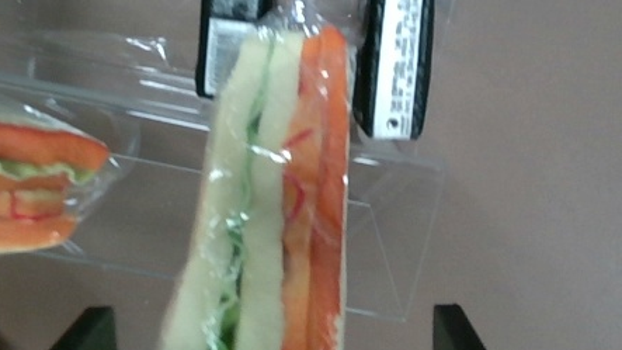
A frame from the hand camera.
[request] My fingers need to get to the sandwich at (267, 251). Left or right, up or down, forward or back, by how much each? Report lengths in inches. Count right and up and forward as positive.
[reply] [-0.2, 0.5, 0.6]
